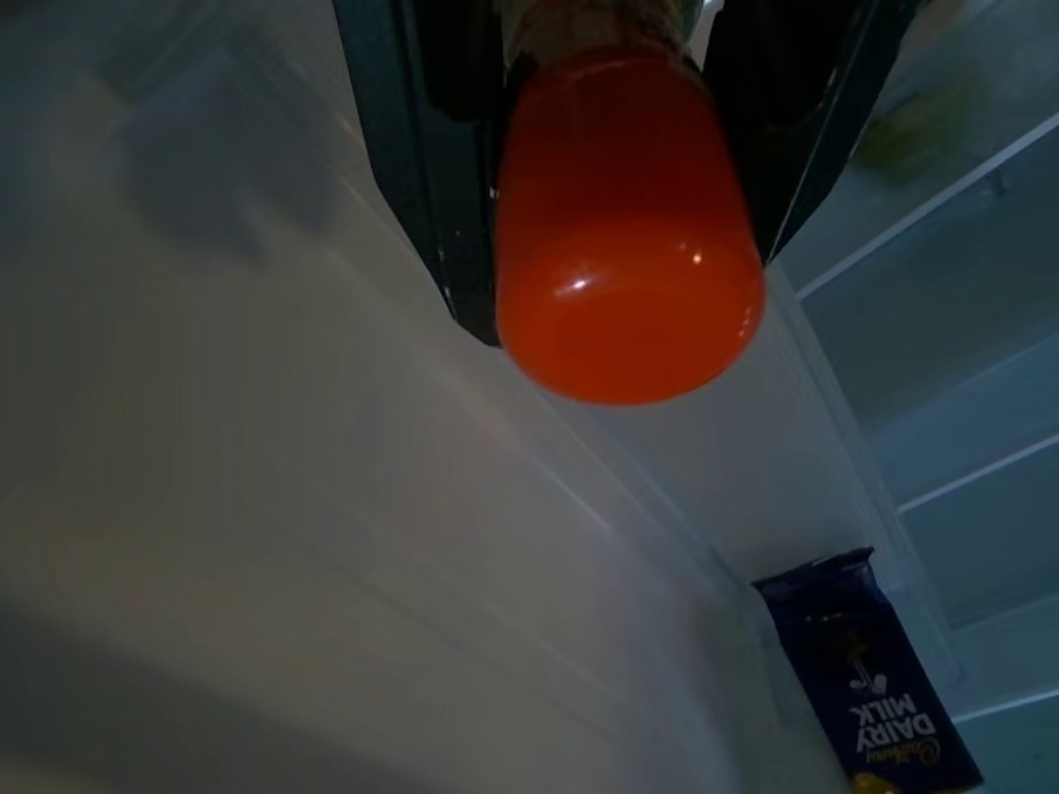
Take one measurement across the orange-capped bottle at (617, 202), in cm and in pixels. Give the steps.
Physical size ≈ 2.6 cm
Endpoints: (495, 202), (745, 202)
Size in pixels = 745 − 495 = 250 px
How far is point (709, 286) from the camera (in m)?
0.06
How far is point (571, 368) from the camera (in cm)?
7.2
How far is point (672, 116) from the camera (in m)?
0.07
